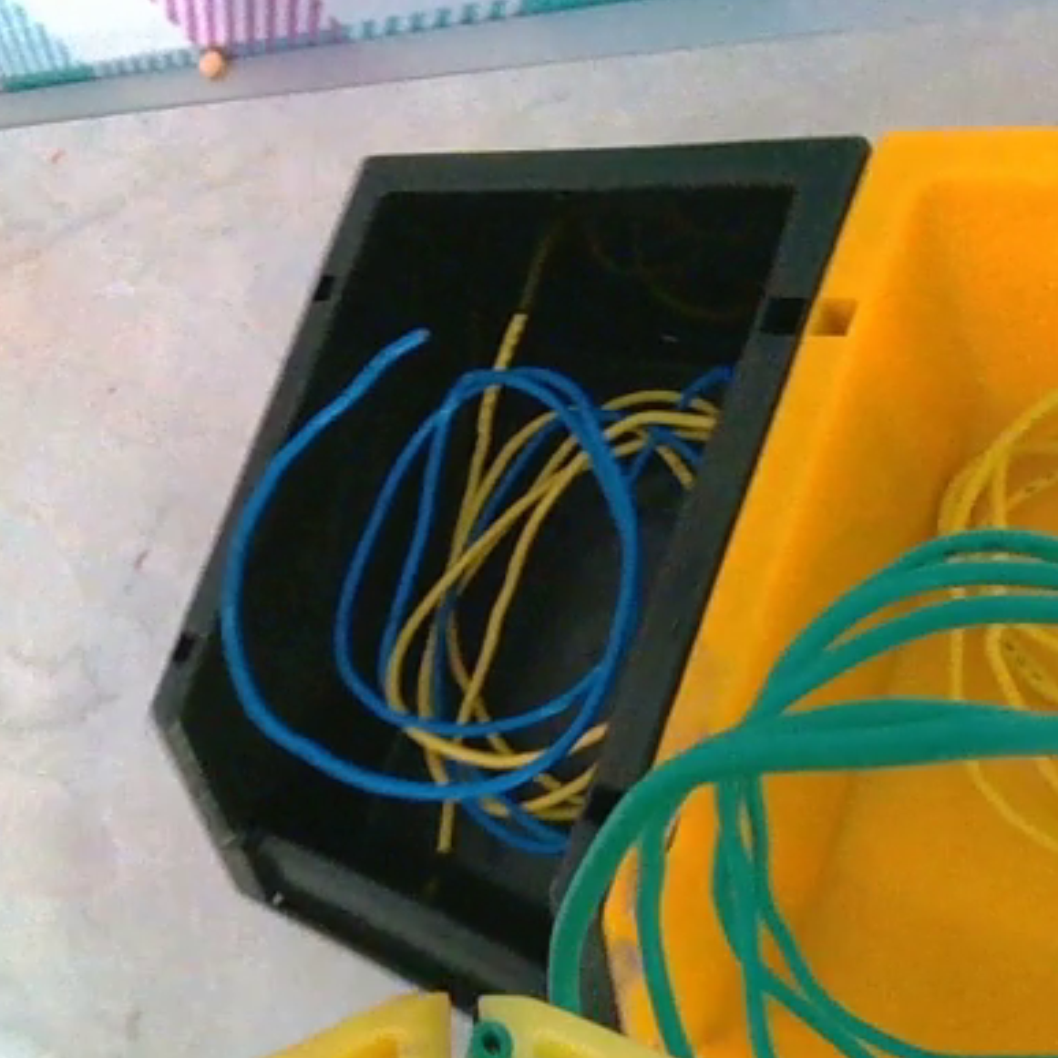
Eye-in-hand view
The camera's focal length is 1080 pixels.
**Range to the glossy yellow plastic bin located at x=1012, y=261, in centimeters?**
18.1

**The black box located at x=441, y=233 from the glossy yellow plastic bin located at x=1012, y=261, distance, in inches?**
4.9

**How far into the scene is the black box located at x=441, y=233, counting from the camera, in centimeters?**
25.0

